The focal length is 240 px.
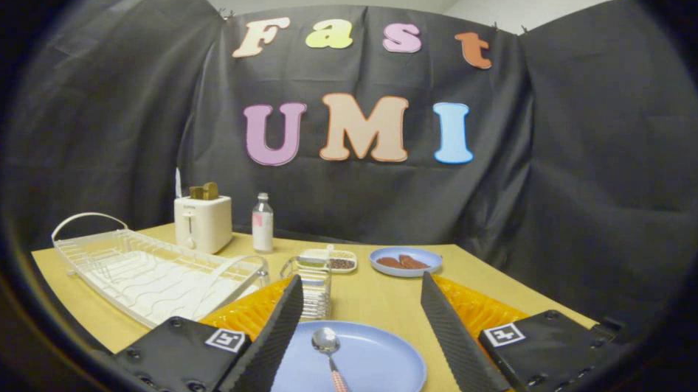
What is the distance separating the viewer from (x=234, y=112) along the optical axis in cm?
98.1

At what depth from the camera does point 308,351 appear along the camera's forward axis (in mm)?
252

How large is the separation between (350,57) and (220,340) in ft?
3.894

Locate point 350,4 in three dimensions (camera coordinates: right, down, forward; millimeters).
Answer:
(-20, -1198, 916)

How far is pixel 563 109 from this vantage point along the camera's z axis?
0.667 meters

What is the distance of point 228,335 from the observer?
0.070 meters

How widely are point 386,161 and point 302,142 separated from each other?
369 mm

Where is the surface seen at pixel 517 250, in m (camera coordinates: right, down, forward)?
(0.762, 0.303, 0.886)

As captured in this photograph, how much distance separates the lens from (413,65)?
0.929 metres

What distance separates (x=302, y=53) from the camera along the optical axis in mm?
953

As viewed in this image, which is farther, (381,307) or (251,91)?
(251,91)

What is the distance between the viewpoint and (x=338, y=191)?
39.76 inches

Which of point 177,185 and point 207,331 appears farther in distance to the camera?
point 177,185

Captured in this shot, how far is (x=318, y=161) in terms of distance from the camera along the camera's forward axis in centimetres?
100.5

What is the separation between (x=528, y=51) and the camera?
785 mm

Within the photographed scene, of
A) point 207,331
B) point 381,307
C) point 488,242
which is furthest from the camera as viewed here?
point 488,242

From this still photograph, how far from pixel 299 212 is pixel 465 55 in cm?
118.5

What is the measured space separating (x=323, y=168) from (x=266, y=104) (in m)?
0.440

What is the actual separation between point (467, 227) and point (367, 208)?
1.457 ft

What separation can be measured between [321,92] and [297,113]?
148mm

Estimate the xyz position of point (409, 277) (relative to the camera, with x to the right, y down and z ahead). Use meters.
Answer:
(0.137, 0.221, 0.526)

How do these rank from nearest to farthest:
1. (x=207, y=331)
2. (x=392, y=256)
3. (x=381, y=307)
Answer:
(x=207, y=331)
(x=381, y=307)
(x=392, y=256)

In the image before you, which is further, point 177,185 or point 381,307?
point 177,185
